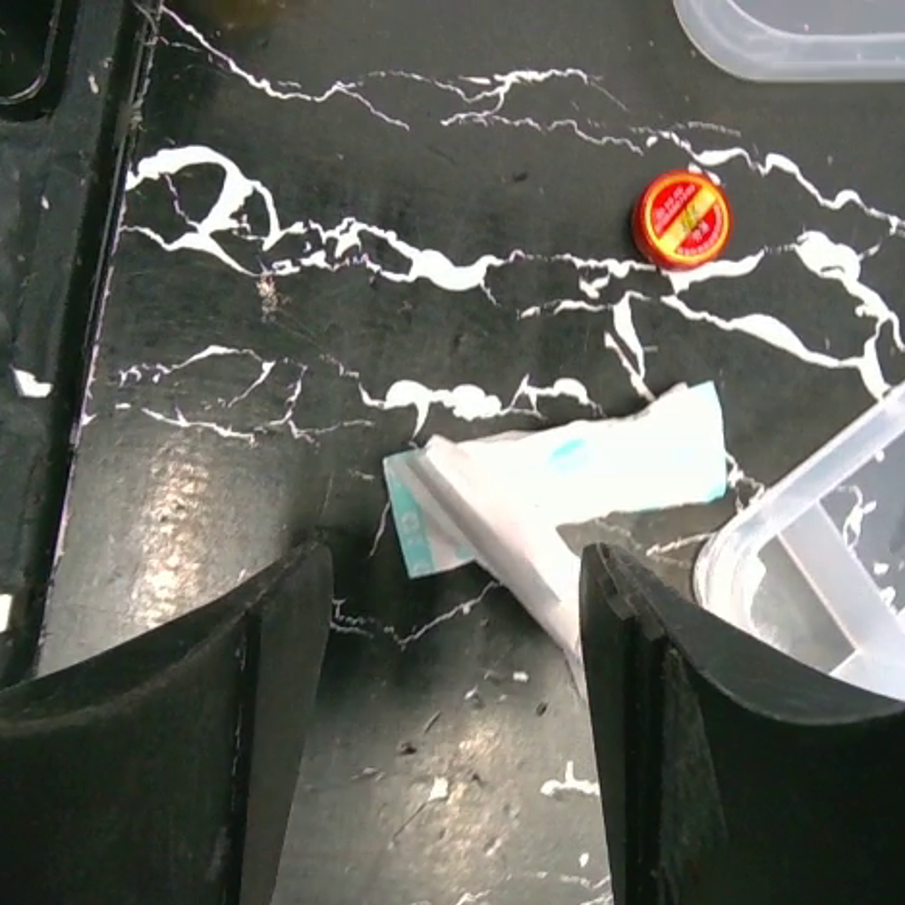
Do you know how wide the red cap is?
a: 0.5 inches
b: 0.1 inches
c: 0.3 inches
d: 1.0 inches

d: 1.0 inches

Compute the depth of the red cap in camera coordinates.
a: 3.7 inches
b: 7.7 inches

b: 7.7 inches

